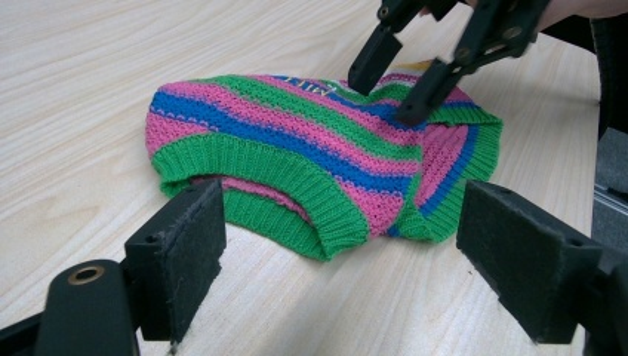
Query: Which is closer: point <602, 100>, point <566, 310>?
Result: point <566, 310>
Query: Checking: how far is point <357, 224> from my camera right now?
Result: 6.6 inches
Query: Of point <142, 117> and point <573, 292>, which is a longer way from the camera?
Result: point <142, 117>
Query: Which is nearer in depth, point <354, 298> or point <535, 146>?
Result: point <354, 298>
